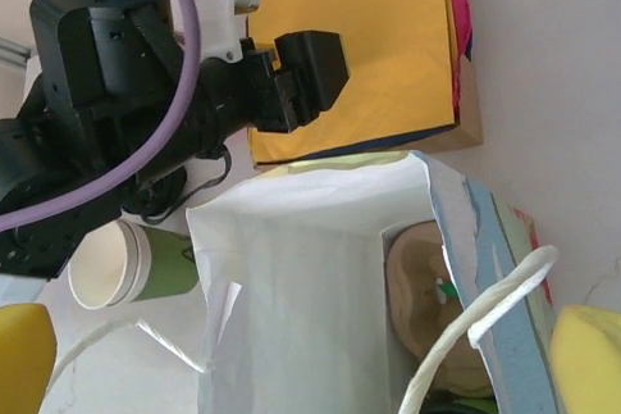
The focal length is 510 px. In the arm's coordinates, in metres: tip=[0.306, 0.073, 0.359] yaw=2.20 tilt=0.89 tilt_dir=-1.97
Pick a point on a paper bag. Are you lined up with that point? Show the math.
Paper bag: pixel (311, 371)
Spot straight below the gripper: (472, 308)
Gap right in the picture ≈ -0.114 m
Gap up in the picture ≈ -0.041 m
Picture right, in the arm's axes = (cos(yaw), sin(yaw)) = (cos(2.20), sin(2.20)) = (-0.589, 0.808)
Picture up, in the arm's axes = (-sin(yaw), cos(yaw)) = (-0.808, -0.589)
Move = gap right × picture right + gap up × picture up = -0.114 × (-0.589, 0.808) + (-0.041) × (-0.808, -0.589) = (0.100, -0.068) m
New position = tip + move = (0.306, 0.073) + (0.100, -0.068) = (0.406, 0.005) m
Length of the move = √(0.100² + (-0.068)²) = 0.121 m
Lined up (within 0.02 m)? 0.121 ≥ 0.02, so no
